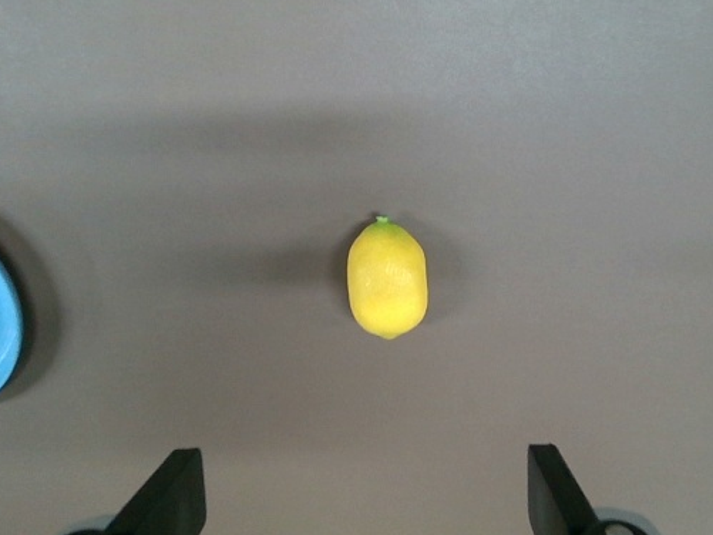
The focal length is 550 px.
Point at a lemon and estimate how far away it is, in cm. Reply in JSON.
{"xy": [386, 263], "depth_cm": 38.9}
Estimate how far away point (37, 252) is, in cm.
44.1
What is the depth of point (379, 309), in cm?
39.5
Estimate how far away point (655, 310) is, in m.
0.452
